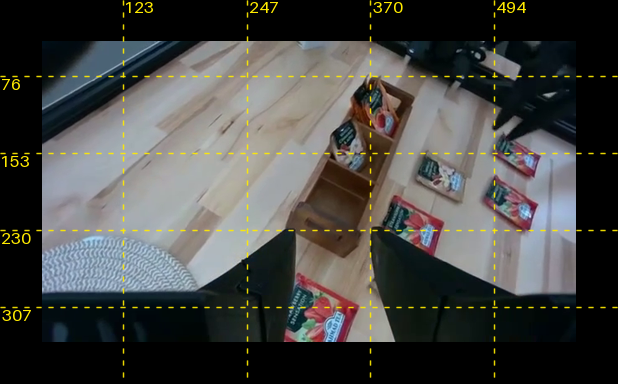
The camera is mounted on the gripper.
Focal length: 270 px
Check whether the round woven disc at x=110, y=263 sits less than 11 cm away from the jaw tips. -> no
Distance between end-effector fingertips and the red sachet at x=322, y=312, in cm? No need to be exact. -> 20
